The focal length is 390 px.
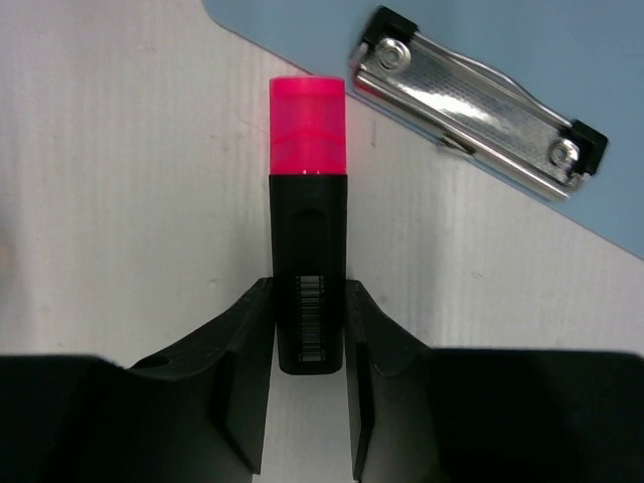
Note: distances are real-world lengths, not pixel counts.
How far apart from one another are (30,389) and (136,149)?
0.127 m

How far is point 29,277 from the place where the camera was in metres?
0.147

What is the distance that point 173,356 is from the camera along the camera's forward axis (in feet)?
0.253

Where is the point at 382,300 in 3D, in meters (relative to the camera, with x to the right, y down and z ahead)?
(0.022, 0.021, 0.152)

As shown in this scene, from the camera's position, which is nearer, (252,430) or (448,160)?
(252,430)

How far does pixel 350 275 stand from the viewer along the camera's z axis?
15.1 centimetres

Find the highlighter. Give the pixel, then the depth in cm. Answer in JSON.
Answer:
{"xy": [308, 202], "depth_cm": 12.9}

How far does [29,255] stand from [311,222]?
0.354 ft

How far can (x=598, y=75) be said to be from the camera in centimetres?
14.4

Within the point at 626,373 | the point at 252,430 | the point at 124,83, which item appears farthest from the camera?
the point at 124,83

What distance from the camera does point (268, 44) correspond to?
0.456 feet

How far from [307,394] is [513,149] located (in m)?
0.122

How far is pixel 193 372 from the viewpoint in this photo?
0.062 m

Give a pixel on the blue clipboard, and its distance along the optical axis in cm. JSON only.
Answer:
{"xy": [523, 60], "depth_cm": 14.2}

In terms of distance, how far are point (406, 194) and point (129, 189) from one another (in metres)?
0.103

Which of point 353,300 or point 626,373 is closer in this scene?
point 626,373

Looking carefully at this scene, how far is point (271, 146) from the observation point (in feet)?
0.435

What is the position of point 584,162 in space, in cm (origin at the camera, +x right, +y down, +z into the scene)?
(9.4, -3.0, 14.0)

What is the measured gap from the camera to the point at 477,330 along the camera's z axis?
155 millimetres
